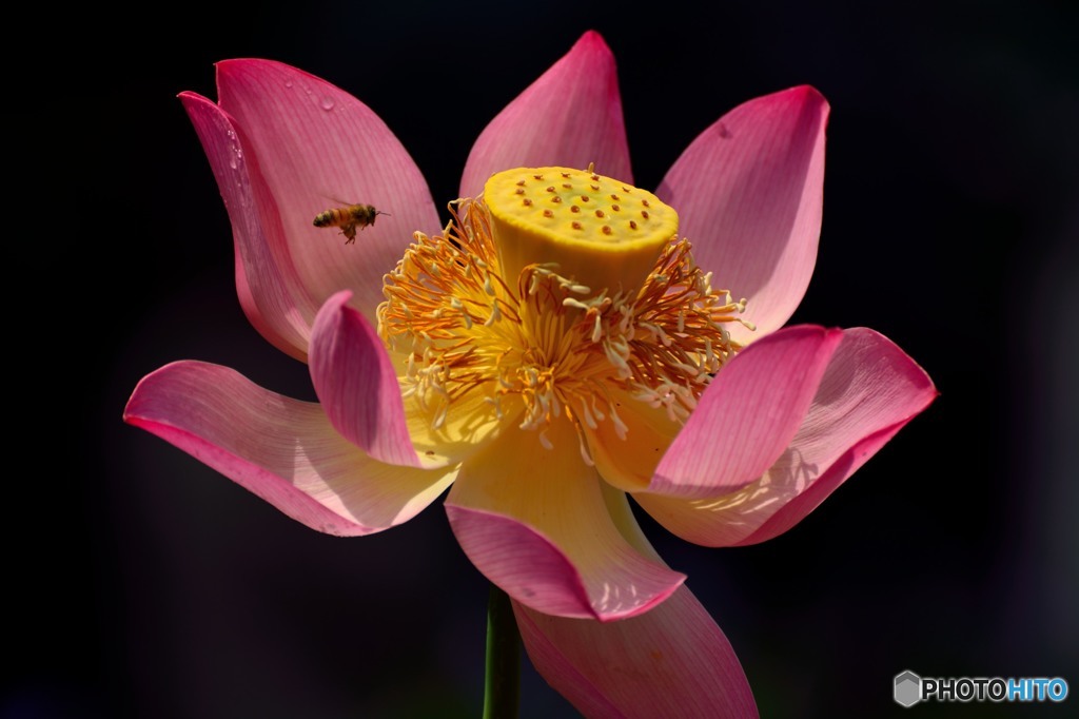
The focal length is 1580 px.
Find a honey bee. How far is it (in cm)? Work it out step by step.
Position in the image: (349, 219)
Edges: (314, 222), (389, 213)
Span in pixels = sqrt((389 - 314)^2 + (222 - 213)^2) = 76 px
Real span: about 1.4 cm
Distance = focal length * real span / span in pixels = 1580 * 1.4 / 76 = 29.1 cm
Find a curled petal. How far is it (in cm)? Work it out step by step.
Position in the image: (279, 449)
Edges: (140, 385), (415, 513)
Span in pixels = sqrt((415 - 140)^2 + (513 - 385)^2) = 303 px
Real span: about 5.0 cm
Distance = focal length * real span / span in pixels = 1580 * 5.0 / 303 = 26.1 cm
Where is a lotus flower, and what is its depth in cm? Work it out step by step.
Position in the image: (540, 356)
Edges: (183, 103), (844, 480)
Span in pixels = sqrt((844 - 183)^2 + (480 - 103)^2) = 761 px
Real span: about 13.1 cm
Distance = focal length * real span / span in pixels = 1580 * 13.1 / 761 = 27.2 cm
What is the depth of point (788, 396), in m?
0.235
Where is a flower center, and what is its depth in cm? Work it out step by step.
Position in the image: (555, 307)
Edges: (380, 307), (744, 304)
Span in pixels = sqrt((744 - 380)^2 + (307 - 304)^2) = 364 px
Real span: about 6.4 cm
Distance = focal length * real span / span in pixels = 1580 * 6.4 / 364 = 27.8 cm
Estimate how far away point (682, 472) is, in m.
0.238
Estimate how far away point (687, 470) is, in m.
0.238
